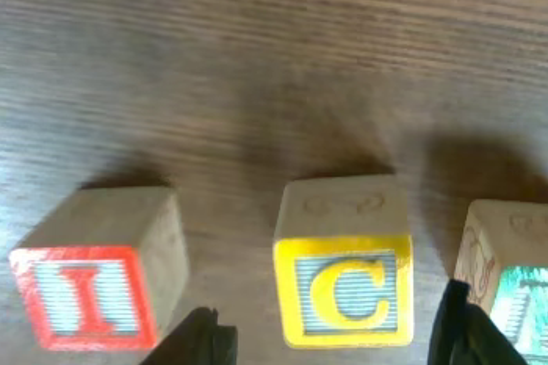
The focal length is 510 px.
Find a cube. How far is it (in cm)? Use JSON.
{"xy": [99, 262], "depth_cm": 11.5}
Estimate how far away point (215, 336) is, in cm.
8.0
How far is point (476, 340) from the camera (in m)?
0.076
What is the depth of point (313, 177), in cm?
13.6
